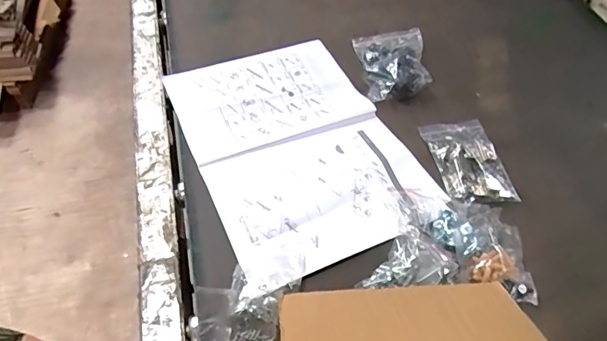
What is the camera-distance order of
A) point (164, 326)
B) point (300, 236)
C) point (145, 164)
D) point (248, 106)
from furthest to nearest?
1. point (248, 106)
2. point (145, 164)
3. point (300, 236)
4. point (164, 326)

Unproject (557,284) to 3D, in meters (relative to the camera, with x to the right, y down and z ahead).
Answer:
(0.316, 0.142, 0.570)

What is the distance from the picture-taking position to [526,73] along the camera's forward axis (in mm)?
842

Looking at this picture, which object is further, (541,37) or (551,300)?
(541,37)

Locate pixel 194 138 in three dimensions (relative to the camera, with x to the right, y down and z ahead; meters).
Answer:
(-0.160, -0.046, 0.671)

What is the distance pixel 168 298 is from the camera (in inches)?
21.07

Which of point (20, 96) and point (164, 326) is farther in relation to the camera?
point (20, 96)

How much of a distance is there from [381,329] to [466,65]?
582mm

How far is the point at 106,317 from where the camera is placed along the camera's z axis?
4.574ft

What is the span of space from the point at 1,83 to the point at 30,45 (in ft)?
0.673

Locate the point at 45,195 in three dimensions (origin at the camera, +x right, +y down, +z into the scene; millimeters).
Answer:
(-950, 91, 1692)

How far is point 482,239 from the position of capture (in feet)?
1.879

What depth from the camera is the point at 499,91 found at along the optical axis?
0.811 metres

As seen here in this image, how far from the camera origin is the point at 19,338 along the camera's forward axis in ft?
0.910

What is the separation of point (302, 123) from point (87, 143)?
1431 mm

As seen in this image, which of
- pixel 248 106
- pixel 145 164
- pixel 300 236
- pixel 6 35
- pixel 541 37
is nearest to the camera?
pixel 300 236

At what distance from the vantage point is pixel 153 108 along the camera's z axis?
0.733 metres

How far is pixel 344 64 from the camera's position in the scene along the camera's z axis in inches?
35.43

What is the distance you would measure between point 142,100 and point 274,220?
0.322 meters

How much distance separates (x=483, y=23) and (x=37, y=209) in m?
1.557

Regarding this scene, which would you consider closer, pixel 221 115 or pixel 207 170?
pixel 207 170

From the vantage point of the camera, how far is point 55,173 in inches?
69.28

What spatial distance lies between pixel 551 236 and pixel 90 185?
5.286 ft
